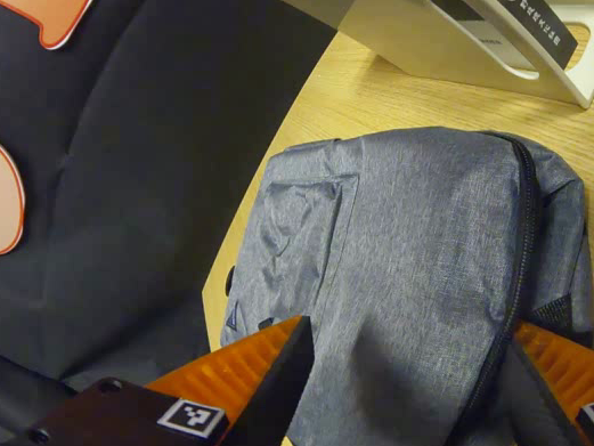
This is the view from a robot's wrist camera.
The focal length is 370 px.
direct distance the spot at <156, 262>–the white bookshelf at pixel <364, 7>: 0.641 m
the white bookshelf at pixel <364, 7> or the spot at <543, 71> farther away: The white bookshelf at pixel <364, 7>
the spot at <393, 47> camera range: 0.253 m
